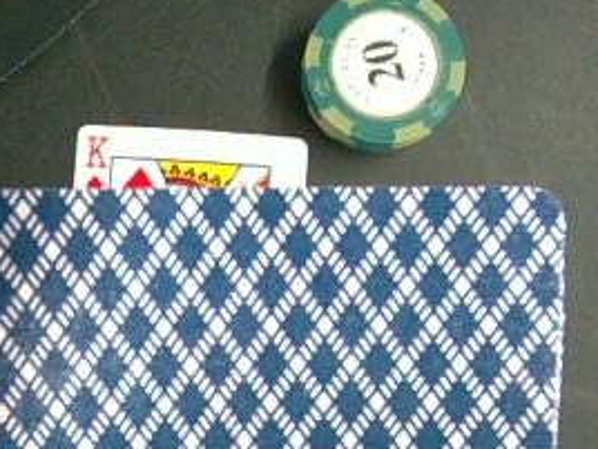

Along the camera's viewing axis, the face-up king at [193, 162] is 24 centimeters out.
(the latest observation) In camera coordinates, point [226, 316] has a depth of 7 centimeters.
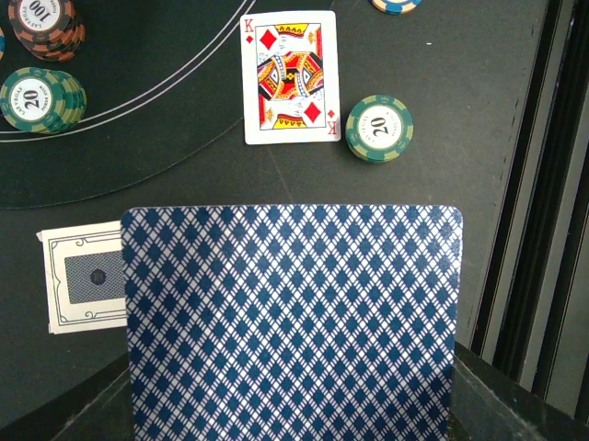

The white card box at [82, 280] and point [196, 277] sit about 19 centimeters from each other.
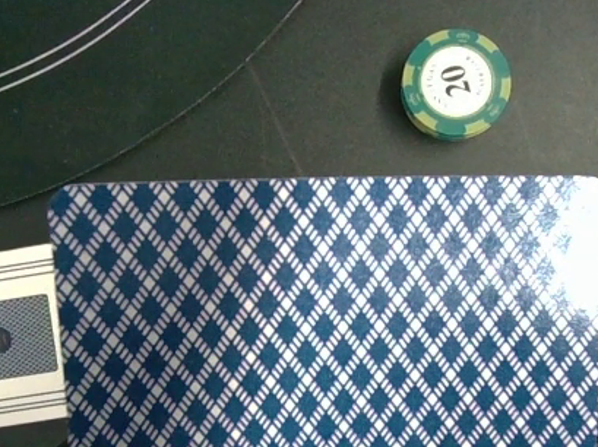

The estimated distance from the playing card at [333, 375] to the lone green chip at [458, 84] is 17 centimeters.
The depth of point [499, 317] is 6 centimeters.
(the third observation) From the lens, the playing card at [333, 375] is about 6 centimeters away.
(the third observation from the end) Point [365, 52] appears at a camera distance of 23 centimeters.
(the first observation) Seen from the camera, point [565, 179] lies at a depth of 25 centimeters.
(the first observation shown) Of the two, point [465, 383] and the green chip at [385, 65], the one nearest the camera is point [465, 383].
